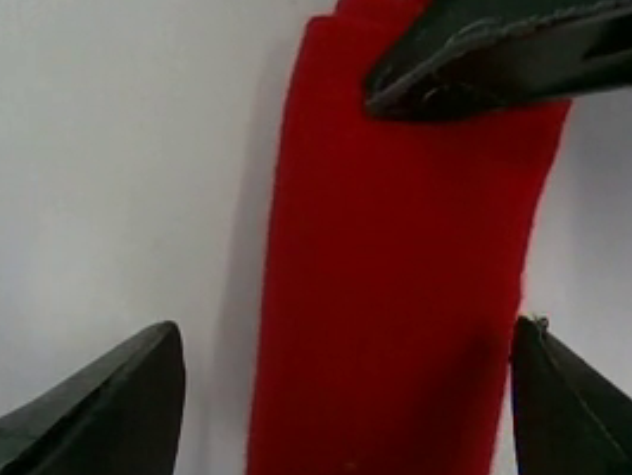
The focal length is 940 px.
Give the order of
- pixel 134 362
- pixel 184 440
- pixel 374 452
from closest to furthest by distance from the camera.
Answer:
1. pixel 134 362
2. pixel 374 452
3. pixel 184 440

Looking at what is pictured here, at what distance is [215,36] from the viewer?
0.17 m

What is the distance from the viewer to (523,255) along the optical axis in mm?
167

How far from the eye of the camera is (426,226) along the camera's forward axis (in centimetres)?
15.9

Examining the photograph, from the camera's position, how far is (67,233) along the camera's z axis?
17.2 centimetres

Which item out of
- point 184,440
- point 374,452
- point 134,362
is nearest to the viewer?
point 134,362

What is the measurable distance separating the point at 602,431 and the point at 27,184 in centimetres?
11.2

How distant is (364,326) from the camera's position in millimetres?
160

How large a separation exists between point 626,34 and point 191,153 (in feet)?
0.27

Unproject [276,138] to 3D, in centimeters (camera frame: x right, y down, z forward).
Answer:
(-0.7, -1.9, 17.7)

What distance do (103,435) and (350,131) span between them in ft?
0.23

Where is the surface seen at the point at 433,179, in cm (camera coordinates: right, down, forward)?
(2.0, -1.0, 15.8)

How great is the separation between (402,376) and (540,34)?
0.07 metres

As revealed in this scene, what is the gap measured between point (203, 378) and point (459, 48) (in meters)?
0.09

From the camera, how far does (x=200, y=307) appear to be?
18.1cm

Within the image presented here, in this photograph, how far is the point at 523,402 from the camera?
5.27 inches

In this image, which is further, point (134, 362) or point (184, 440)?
point (184, 440)

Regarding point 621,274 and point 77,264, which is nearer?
point 77,264

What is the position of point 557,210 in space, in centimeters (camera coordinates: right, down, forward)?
(5.1, -0.6, 19.6)

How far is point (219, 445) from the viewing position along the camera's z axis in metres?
0.19

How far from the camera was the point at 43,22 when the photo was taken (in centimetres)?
16.3

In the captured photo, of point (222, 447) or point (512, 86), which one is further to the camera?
point (222, 447)
